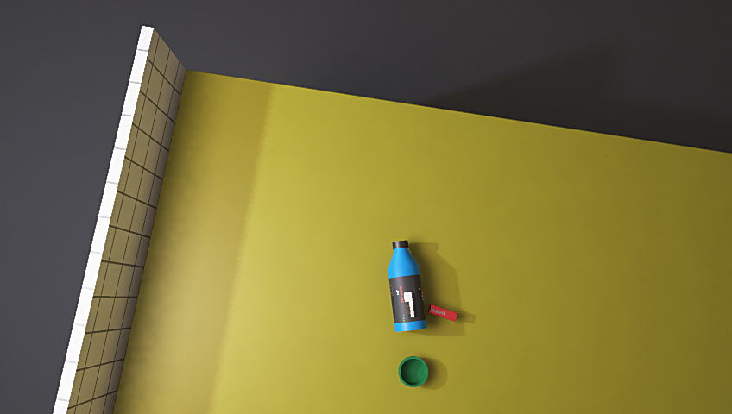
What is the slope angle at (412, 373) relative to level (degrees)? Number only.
0

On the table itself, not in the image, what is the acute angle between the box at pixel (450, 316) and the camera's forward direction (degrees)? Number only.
72

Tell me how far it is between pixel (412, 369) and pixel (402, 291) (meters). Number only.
0.154

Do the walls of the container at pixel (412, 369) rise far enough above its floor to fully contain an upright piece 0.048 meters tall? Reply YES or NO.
NO

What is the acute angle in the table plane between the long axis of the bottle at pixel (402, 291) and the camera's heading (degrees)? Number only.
7

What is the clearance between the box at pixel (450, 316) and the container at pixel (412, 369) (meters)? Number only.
0.084

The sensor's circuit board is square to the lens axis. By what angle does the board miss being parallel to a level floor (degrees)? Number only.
9

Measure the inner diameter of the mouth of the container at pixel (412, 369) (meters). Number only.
0.047

